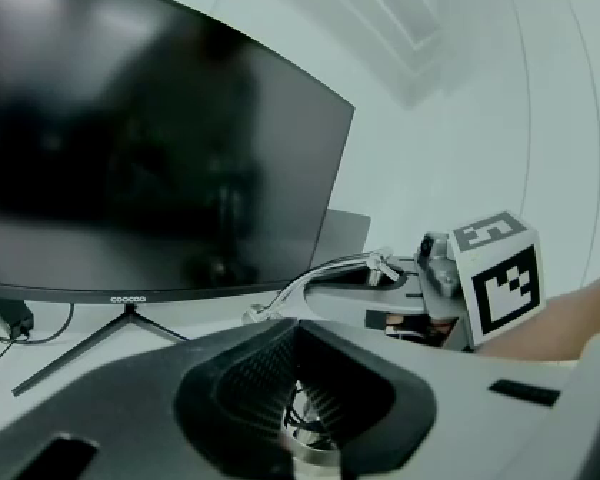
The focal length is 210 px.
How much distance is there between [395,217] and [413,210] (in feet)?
0.309

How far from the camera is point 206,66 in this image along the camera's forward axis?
18.2 centimetres

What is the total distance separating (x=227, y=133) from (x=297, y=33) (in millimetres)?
479

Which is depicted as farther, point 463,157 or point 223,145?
point 463,157

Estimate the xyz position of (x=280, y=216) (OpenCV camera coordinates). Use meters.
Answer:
(-0.030, -0.037, 0.332)

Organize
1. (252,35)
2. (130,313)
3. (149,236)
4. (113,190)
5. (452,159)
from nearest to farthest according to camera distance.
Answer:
(113,190)
(149,236)
(130,313)
(252,35)
(452,159)

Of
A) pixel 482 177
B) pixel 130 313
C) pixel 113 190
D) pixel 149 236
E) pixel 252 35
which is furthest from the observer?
pixel 482 177

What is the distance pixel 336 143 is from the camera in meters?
0.347

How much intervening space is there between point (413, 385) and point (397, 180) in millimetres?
983

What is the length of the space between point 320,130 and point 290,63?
4.42 inches

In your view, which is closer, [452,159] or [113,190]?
[113,190]

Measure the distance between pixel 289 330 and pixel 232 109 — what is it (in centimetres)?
24.5

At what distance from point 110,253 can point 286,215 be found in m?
0.244

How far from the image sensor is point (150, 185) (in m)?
0.201

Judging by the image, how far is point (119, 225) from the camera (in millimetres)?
194

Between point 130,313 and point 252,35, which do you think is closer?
point 130,313

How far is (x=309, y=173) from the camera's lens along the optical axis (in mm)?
334

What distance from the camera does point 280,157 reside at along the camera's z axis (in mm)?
291

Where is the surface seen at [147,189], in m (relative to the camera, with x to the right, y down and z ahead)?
(-0.166, -0.052, 0.201)

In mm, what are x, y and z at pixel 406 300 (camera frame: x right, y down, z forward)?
(79, 46, 150)

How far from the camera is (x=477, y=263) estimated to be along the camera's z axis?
0.116 meters

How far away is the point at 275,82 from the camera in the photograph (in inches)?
9.38

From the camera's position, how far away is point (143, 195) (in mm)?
200
